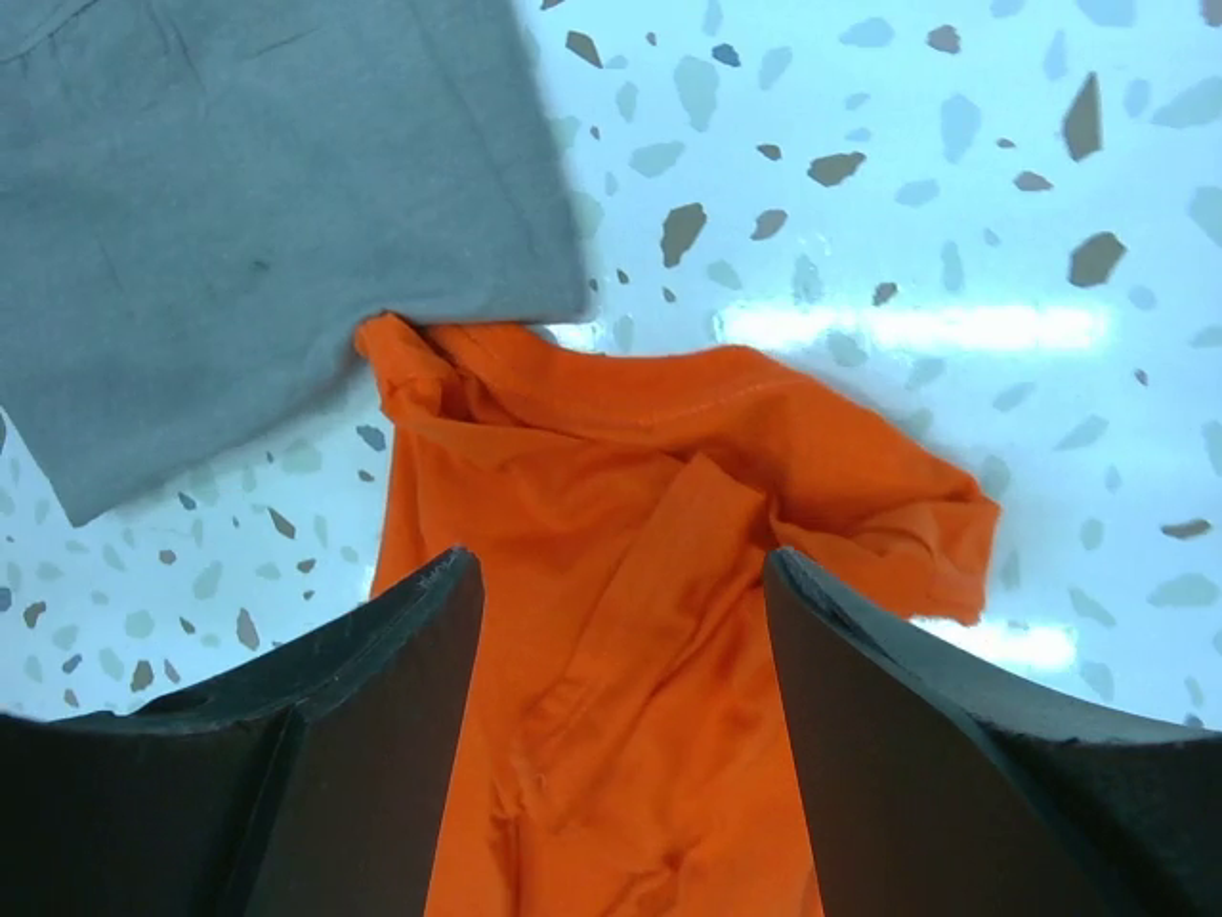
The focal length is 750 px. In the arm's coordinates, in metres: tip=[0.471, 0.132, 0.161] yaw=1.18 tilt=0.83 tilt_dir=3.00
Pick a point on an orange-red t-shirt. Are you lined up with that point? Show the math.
Orange-red t-shirt: at (621, 495)
Spot straight below the gripper: (710, 495)
Error right in the image: about -0.036 m
Error up in the image: about -0.003 m
Image right, in the arm's axes = (cos(yaw), sin(yaw)) = (cos(1.18), sin(1.18)) = (0.381, 0.925)
Image up, in the arm's axes = (-sin(yaw), cos(yaw)) = (-0.925, 0.381)
Move = error right * image right + error up * image up = -0.036 * (0.381, 0.925) + (-0.003) * (-0.925, 0.381) = (-0.011, -0.034) m
Target = tip + move = (0.471, 0.132) + (-0.011, -0.034) = (0.460, 0.098) m
Length of the move = sqrt((-0.011)^2 + (-0.034)^2) = 0.036 m
Lined up (within 0.02 m)? 0.036 >= 0.02, so no
